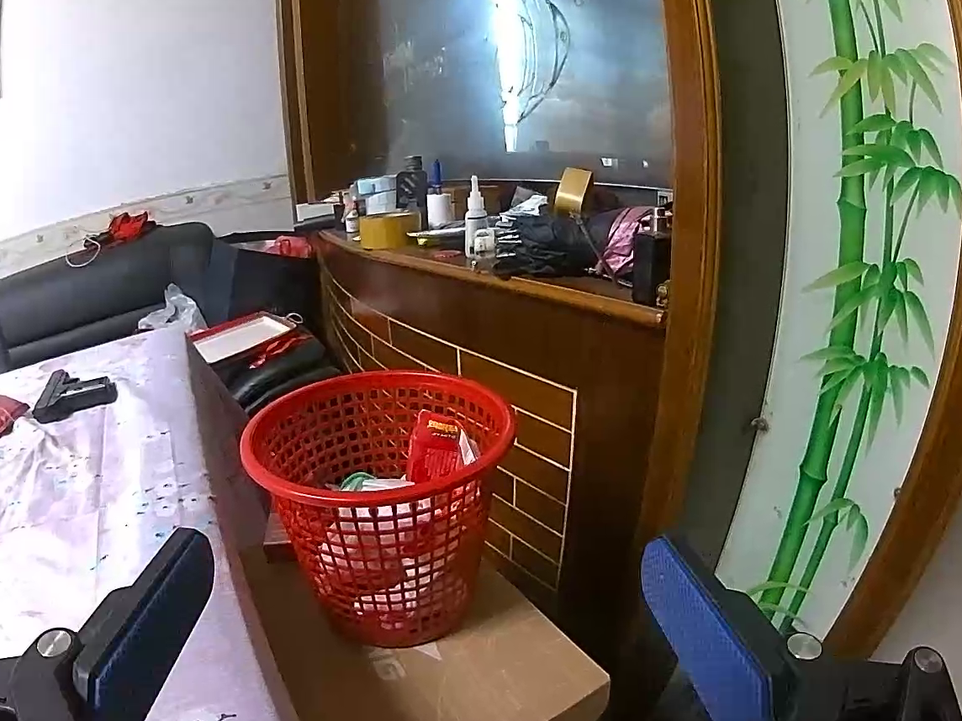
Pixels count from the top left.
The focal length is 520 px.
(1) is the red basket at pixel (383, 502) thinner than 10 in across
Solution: yep
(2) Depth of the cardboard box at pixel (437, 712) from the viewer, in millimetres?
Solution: roughly 335 mm
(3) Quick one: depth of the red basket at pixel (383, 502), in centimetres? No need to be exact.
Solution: roughly 30 cm
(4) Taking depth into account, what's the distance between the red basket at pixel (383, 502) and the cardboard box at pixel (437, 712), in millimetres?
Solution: roughly 187 mm
